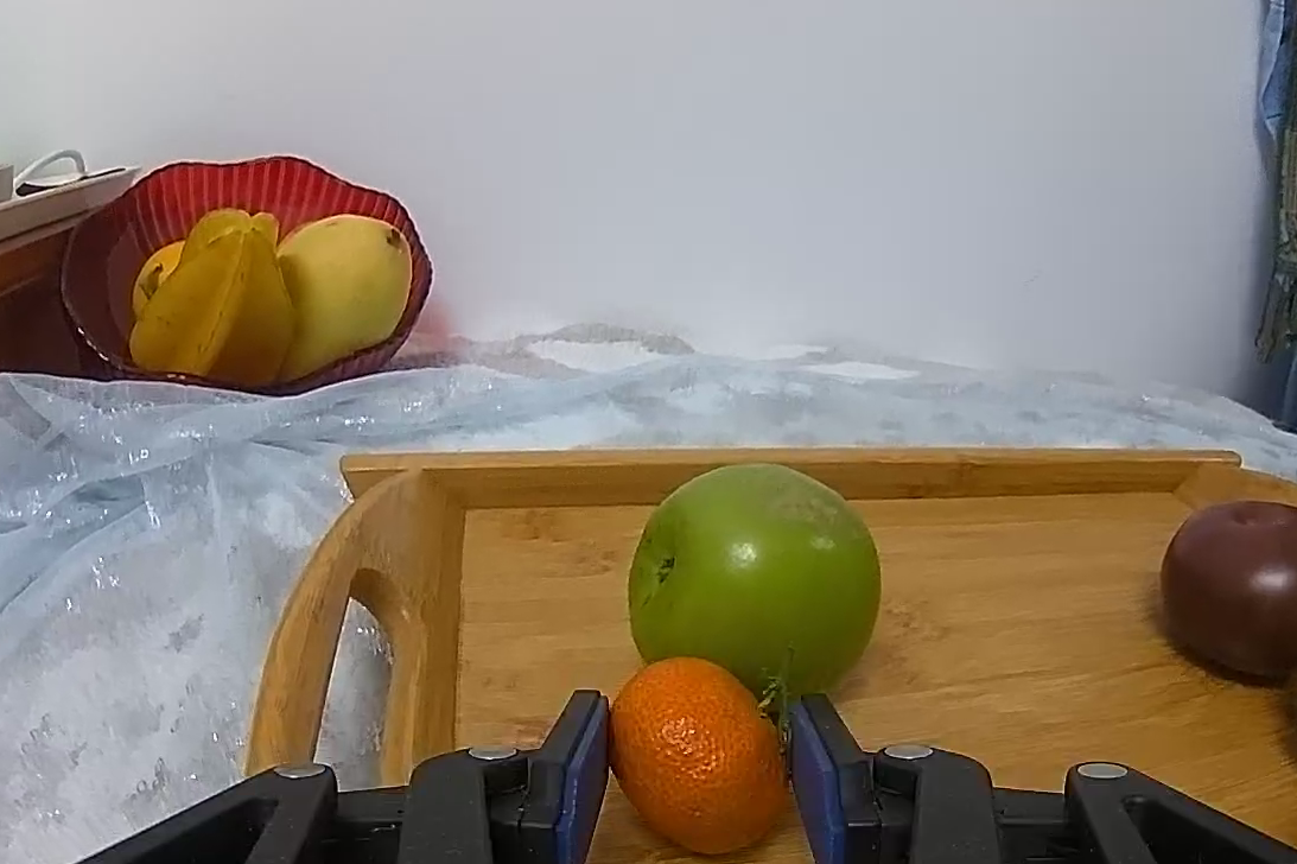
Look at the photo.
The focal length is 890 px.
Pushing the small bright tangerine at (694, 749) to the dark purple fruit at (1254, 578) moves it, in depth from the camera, farther
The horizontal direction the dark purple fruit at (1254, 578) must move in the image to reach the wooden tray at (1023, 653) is left.
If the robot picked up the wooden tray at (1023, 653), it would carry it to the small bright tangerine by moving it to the left in the frame.
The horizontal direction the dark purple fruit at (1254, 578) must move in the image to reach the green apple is left.
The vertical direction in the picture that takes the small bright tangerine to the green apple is up.
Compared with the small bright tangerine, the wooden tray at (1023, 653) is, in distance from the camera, farther.
